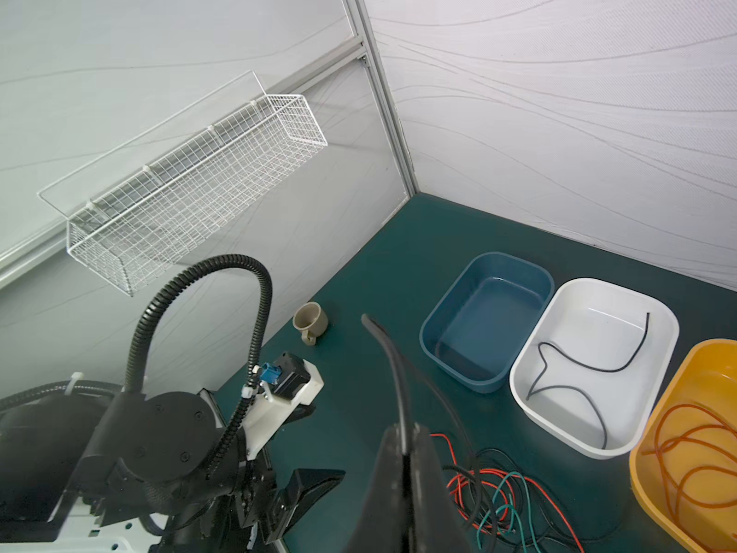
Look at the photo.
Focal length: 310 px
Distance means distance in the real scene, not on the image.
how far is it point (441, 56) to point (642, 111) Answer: 14.4 in
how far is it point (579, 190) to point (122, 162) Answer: 31.4 in
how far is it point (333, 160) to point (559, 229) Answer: 21.6 in
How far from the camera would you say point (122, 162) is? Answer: 21.4 in
